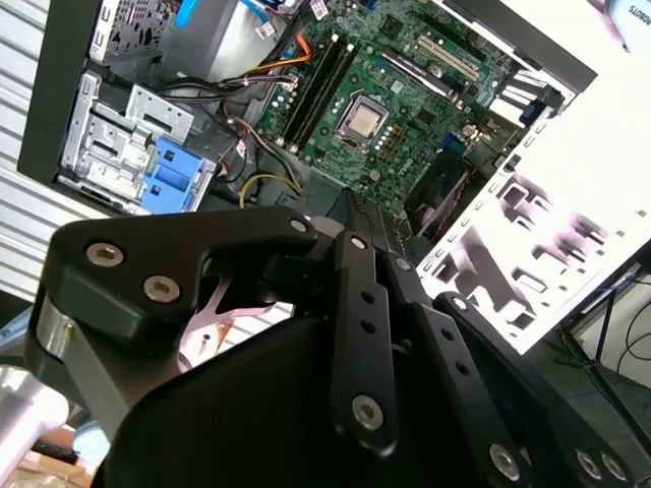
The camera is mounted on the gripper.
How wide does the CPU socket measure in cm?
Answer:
4.9 centimeters
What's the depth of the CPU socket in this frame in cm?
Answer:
52.1 centimeters
